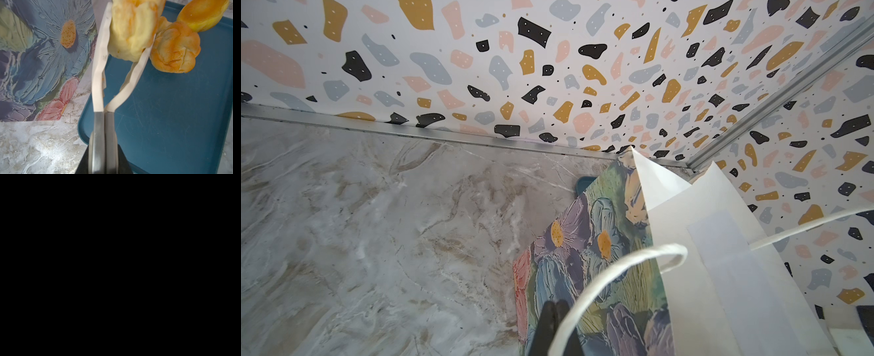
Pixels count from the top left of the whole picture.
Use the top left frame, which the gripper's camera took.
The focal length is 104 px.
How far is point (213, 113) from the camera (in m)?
0.21
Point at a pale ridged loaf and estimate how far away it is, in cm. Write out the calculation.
Location: (132, 28)
Opposite edges: (109, 27), (156, 31)
Span in the image = √((156 − 109)² + (31 − 27)²) = 47 px
Physical span ≈ 3.7 cm
Depth = focal length × physical span / span in the image = 104 × 3.7 / 47 = 8.2 cm
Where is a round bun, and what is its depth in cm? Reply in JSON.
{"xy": [203, 13], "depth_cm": 20.8}
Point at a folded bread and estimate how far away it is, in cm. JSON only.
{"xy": [176, 47], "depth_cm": 18.8}
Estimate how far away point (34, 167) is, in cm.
22.7
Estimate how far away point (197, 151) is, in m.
0.20
